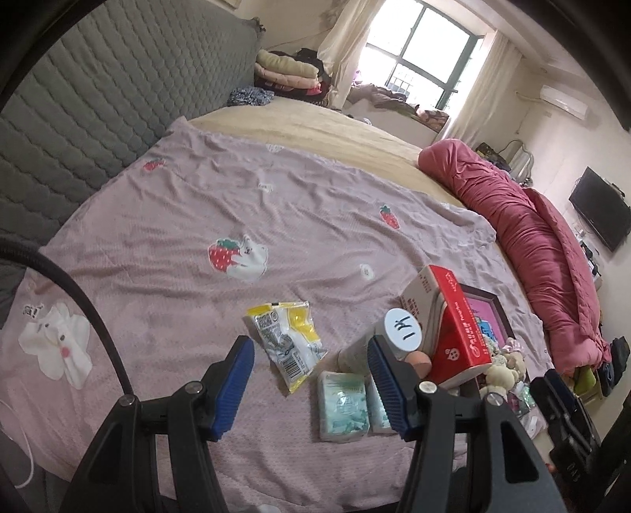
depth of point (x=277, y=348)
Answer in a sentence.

Seen from the camera, point (x=277, y=348) lies at a depth of 26.4 cm.

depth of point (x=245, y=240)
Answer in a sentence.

Seen from the camera, point (x=245, y=240) lies at a depth of 36.7 cm.

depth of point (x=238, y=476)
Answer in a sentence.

Seen from the camera, point (x=238, y=476) lies at a depth of 16.6 cm.

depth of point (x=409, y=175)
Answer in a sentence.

Seen from the camera, point (x=409, y=175) lies at a depth of 94.6 cm.

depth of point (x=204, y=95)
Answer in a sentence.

Seen from the camera, point (x=204, y=95) lies at a depth of 71.6 cm.

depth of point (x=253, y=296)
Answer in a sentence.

Seen from the camera, point (x=253, y=296) lies at a depth of 30.7 cm.

